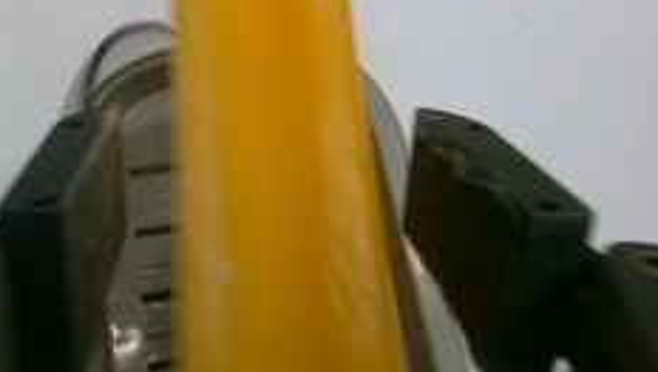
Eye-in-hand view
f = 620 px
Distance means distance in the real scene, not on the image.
The Euclidean distance from the spot at [568, 166] to the spot at [32, 9] measures 7.5 in.
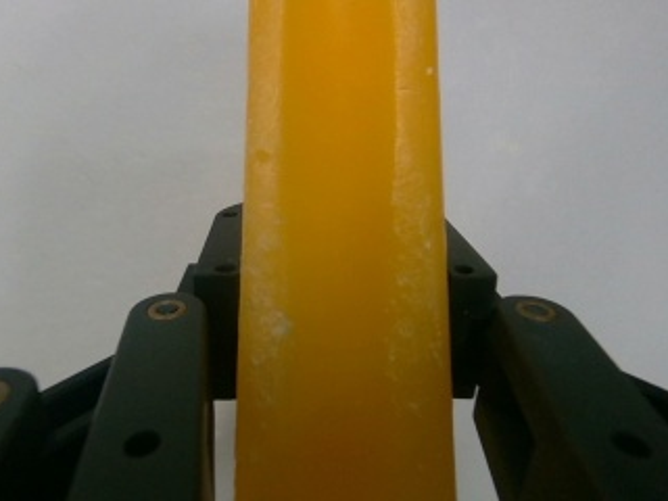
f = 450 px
The Euclidean distance from the orange block located at [345, 251] to the spot at [543, 155] measures 5.8 in.
